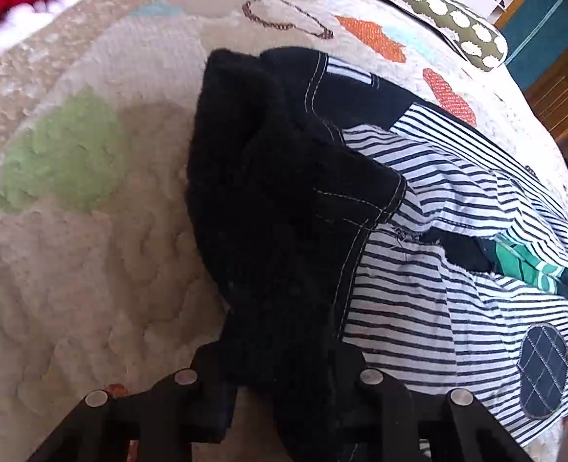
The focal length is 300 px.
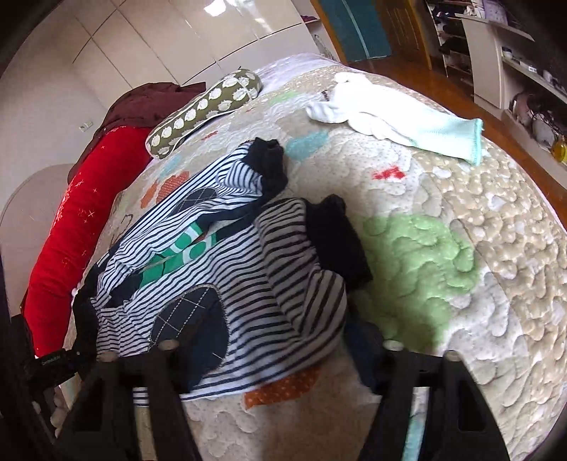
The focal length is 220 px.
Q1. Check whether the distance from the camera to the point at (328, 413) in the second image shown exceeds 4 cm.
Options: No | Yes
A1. Yes

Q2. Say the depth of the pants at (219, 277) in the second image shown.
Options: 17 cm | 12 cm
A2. 17 cm

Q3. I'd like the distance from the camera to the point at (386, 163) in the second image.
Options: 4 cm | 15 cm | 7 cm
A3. 15 cm

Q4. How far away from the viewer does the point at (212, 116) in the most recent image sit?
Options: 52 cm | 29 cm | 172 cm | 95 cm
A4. 52 cm

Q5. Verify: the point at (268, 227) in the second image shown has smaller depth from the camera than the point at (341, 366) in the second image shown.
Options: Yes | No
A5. No

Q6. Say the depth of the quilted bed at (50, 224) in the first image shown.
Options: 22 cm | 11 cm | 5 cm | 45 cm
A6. 11 cm

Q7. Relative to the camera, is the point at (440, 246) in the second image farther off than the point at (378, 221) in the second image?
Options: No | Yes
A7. No

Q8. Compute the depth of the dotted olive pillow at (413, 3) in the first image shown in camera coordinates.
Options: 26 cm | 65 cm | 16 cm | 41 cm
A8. 41 cm

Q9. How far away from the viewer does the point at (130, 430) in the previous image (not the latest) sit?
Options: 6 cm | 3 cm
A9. 6 cm

